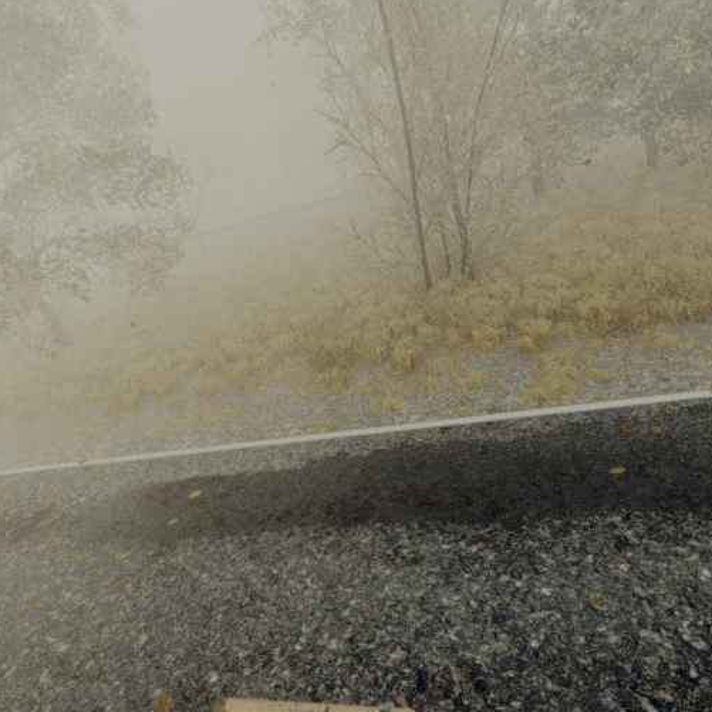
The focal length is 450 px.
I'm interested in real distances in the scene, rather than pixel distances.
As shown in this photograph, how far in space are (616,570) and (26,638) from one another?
5.73 metres

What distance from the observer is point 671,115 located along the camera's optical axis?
44.6 feet

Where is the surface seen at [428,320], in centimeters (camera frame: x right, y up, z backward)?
(164, 85, -1054)

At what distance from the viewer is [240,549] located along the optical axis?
17.0 ft

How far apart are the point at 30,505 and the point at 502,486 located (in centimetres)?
706

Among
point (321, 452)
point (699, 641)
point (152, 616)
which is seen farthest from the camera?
point (321, 452)

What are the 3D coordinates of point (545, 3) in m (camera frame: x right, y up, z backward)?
(6.06, 11.37, -14.18)

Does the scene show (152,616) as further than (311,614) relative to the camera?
Yes

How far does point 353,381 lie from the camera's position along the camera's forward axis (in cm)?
856

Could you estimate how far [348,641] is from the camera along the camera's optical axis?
3.96m

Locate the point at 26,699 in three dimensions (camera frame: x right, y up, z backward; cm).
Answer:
(-297, -307, -417)

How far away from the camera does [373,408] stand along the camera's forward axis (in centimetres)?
746

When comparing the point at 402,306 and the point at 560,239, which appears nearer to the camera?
the point at 402,306

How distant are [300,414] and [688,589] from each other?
5.57 m

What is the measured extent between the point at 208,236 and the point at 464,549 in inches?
1325

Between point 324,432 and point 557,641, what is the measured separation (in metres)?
4.09

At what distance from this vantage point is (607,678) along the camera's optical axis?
3329 millimetres

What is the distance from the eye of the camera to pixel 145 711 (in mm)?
3840

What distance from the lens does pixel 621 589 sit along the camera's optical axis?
3.83 meters

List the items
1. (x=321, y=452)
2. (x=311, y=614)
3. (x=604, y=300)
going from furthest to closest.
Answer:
(x=604, y=300), (x=321, y=452), (x=311, y=614)

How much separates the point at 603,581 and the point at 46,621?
18.0 feet
